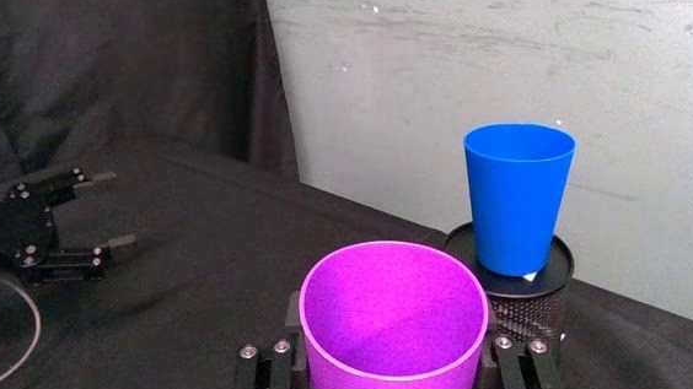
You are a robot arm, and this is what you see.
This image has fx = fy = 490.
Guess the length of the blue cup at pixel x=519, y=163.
Approx. 9.6cm.
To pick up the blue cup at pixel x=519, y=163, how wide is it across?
Approx. 5.0cm.
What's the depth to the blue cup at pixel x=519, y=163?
Approx. 25.9cm.
